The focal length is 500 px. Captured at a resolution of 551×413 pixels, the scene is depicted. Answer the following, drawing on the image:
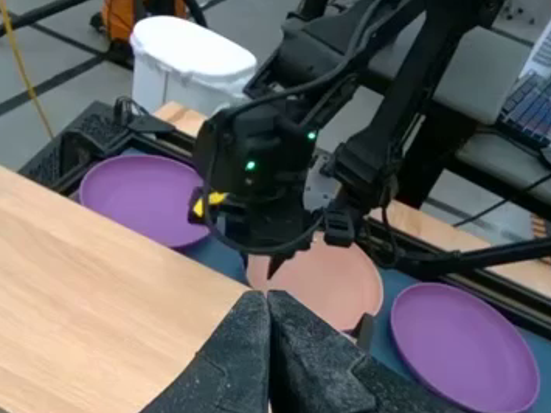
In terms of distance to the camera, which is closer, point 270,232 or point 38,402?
point 38,402

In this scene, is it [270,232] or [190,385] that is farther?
[270,232]

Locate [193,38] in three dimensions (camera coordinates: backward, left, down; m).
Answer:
(-1.730, 0.287, -0.581)

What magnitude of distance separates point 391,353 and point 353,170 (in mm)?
247

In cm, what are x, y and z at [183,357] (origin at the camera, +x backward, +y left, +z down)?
(-37.5, 7.0, 11.5)

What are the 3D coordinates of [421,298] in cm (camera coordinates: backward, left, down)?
(-72.5, -20.3, 13.1)

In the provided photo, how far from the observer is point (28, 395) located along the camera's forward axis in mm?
317

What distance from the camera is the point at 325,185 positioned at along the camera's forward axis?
2.414 feet

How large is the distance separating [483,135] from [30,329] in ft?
3.141

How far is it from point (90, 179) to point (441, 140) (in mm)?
672

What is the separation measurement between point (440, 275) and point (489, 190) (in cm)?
31.4

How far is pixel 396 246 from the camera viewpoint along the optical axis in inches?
30.15

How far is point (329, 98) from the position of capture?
1.476ft

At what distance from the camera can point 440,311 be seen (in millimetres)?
723

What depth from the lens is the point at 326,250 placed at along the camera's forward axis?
2.373ft

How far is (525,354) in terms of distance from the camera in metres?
0.688

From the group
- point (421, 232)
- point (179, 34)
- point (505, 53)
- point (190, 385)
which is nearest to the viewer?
point (190, 385)

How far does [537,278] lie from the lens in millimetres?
848

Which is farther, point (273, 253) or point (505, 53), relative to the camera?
point (505, 53)

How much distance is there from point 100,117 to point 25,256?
45.5 centimetres

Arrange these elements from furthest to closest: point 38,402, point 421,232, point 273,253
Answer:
point 421,232 > point 273,253 > point 38,402

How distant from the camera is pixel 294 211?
0.499m

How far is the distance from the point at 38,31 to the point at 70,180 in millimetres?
2304
